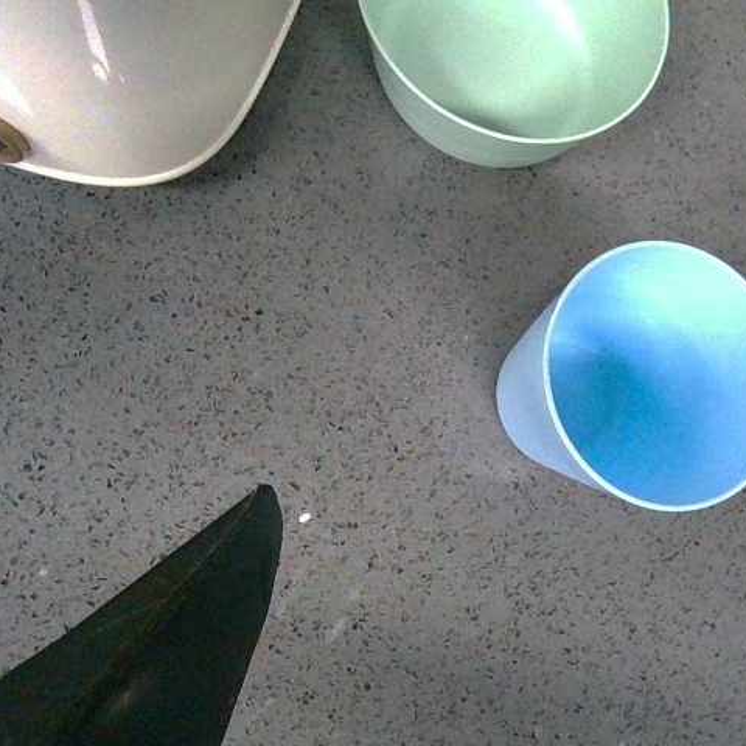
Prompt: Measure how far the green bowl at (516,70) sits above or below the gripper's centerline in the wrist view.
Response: Should be 0.052 meters up.

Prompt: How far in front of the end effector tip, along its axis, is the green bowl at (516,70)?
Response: 0.222 meters or so.

